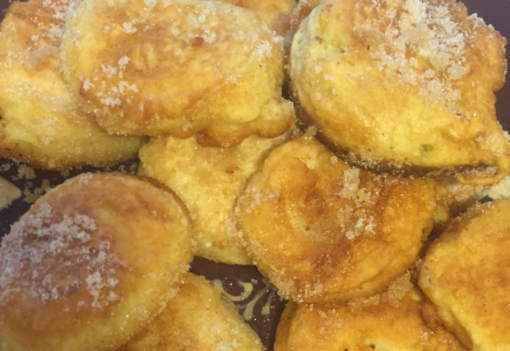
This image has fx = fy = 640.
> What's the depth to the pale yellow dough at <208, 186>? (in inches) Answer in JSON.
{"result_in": 9.4}
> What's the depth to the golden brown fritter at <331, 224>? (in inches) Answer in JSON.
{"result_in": 9.2}
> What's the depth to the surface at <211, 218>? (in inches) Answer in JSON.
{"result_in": 9.3}
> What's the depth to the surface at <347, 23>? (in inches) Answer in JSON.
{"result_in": 8.5}
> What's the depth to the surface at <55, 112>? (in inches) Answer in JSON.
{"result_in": 8.9}
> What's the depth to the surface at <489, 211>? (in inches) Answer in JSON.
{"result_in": 9.3}
